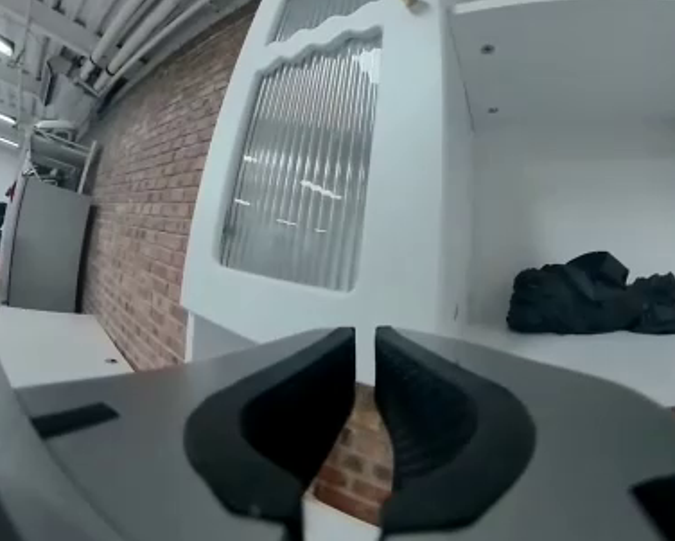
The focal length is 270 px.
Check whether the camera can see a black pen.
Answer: No
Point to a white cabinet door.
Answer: x=311, y=180
